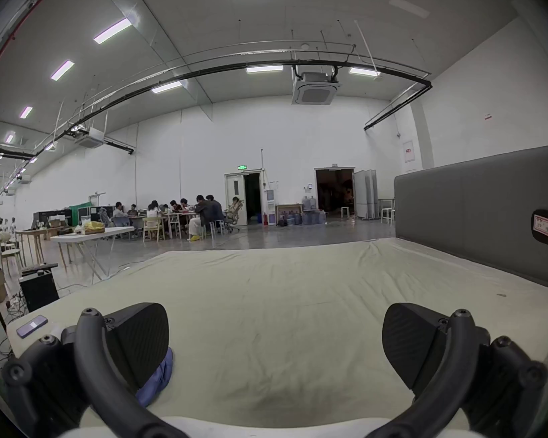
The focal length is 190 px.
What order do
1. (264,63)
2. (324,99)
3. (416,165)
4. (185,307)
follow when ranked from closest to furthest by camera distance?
(185,307)
(264,63)
(324,99)
(416,165)

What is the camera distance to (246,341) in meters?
0.433

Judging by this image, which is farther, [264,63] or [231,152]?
[231,152]

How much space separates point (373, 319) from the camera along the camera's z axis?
1.498 feet

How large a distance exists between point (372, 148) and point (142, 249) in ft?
28.894

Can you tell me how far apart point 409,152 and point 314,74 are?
18.923ft

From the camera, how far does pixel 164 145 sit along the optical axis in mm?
7008

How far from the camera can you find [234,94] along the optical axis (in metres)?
6.477

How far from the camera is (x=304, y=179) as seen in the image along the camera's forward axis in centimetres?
716.3

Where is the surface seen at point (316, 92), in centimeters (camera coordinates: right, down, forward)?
(98.3, -286.1, 364.0)

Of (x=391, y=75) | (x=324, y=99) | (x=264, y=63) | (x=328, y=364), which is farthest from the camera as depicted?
(x=391, y=75)

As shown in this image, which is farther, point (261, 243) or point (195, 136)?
point (195, 136)

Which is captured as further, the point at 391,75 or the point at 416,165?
the point at 416,165

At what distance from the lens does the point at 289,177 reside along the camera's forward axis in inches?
281.76

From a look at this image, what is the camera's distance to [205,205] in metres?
4.841

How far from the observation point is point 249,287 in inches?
30.85

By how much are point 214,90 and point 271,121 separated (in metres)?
2.615

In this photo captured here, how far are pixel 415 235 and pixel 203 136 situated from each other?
787.0 centimetres

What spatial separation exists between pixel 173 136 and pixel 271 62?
5847 millimetres

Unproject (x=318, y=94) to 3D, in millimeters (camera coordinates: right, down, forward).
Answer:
(1032, -2853, 3690)

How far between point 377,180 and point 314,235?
459.3cm

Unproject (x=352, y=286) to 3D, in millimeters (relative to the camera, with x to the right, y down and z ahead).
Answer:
(312, 273, 690)

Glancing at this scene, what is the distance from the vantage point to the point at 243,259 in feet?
3.958
